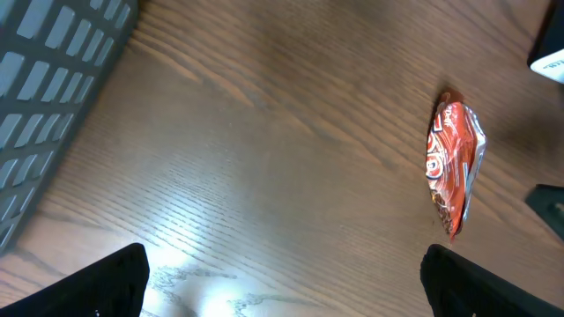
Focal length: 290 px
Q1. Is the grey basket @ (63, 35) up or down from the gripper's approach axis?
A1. up

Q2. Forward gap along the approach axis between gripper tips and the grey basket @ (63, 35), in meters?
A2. 0.126 meters

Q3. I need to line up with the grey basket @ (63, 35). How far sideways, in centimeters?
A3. 14.0 centimeters to the left

